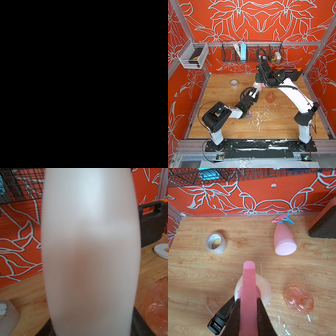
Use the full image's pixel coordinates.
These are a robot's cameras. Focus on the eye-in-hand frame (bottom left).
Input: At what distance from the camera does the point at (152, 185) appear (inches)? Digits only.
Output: 19.4
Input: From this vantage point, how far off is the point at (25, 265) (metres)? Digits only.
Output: 0.439
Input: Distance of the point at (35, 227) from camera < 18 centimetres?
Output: No
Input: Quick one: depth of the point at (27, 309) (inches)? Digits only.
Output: 12.4
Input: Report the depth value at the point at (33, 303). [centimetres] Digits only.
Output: 32.7
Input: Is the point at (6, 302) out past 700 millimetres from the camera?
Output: No
